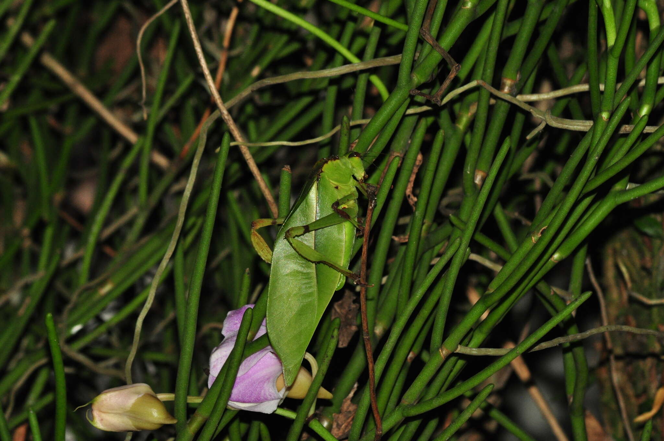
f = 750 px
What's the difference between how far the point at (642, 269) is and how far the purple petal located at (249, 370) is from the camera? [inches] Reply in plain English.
In this image, the point at (642, 269) is behind the purple petal located at (249, 370) by roughly 3 in.
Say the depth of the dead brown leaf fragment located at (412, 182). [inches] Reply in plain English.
The distance from the camera to the dead brown leaf fragment located at (412, 182) is 9 in.
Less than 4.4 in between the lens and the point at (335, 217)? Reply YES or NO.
NO.
